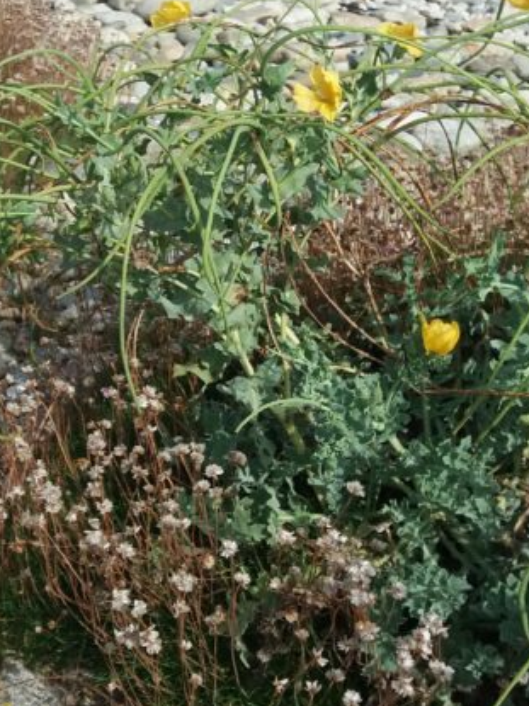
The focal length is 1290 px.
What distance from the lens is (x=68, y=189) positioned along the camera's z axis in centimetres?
273

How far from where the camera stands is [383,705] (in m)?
2.35

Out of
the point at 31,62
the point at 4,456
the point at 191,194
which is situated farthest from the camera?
the point at 31,62

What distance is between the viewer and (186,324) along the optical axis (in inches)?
118

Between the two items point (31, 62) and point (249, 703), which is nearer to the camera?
point (249, 703)

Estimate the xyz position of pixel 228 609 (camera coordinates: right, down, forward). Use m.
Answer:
(-0.07, 0.50, 2.58)

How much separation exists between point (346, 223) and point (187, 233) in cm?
67

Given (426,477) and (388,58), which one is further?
(388,58)

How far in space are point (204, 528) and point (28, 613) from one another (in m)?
0.49

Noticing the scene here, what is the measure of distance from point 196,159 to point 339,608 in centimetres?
94

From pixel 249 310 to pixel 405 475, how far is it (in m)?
0.43

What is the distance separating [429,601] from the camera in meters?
2.34

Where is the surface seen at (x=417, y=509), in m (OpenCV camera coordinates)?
(0.28, 0.29, 2.45)

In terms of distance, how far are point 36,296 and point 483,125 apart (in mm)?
2380

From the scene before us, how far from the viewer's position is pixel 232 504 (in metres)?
2.65

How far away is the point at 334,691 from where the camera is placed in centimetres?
252

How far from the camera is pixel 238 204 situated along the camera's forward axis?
2.66 metres

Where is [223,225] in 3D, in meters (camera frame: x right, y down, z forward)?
(-0.09, -0.27, 2.73)

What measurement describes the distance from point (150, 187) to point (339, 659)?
3.17ft

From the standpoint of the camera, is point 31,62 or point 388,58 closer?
point 388,58

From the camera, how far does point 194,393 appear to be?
2887mm

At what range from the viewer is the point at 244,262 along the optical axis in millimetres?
2560

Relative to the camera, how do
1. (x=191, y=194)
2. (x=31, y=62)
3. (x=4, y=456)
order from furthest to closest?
(x=31, y=62)
(x=4, y=456)
(x=191, y=194)
